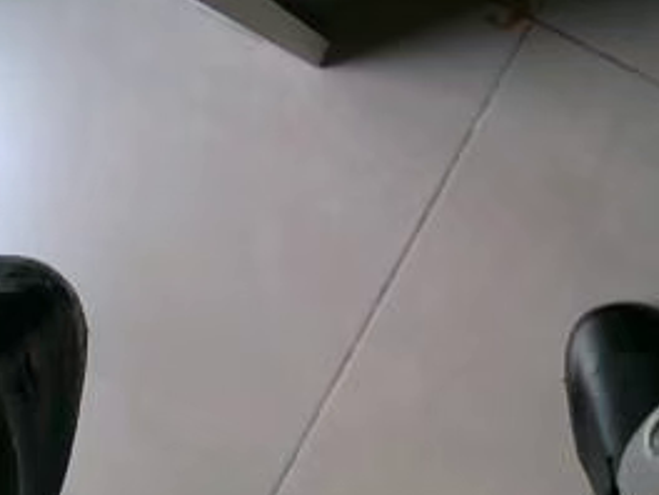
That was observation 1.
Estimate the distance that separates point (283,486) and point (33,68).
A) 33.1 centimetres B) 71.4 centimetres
A) 33.1 centimetres
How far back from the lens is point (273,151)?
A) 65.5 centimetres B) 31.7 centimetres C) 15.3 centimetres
A) 65.5 centimetres
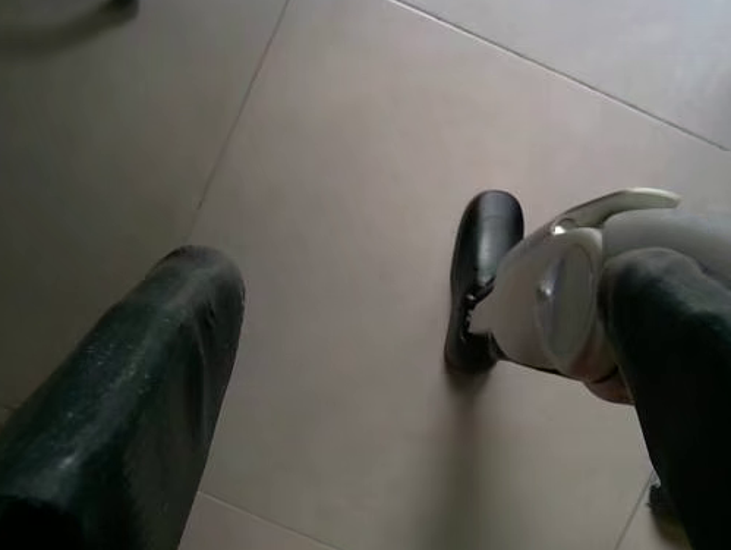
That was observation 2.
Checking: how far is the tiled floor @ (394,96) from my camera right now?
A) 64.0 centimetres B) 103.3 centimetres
A) 64.0 centimetres
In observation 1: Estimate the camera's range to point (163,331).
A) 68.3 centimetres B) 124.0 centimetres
A) 68.3 centimetres
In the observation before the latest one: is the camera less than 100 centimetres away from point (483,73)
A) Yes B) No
A) Yes
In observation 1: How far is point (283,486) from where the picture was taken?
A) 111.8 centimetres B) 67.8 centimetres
B) 67.8 centimetres
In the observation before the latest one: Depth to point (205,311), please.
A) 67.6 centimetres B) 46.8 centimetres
A) 67.6 centimetres
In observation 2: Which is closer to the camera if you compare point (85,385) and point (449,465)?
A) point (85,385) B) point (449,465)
A) point (85,385)
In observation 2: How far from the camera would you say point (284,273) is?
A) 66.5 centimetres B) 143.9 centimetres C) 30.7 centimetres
A) 66.5 centimetres
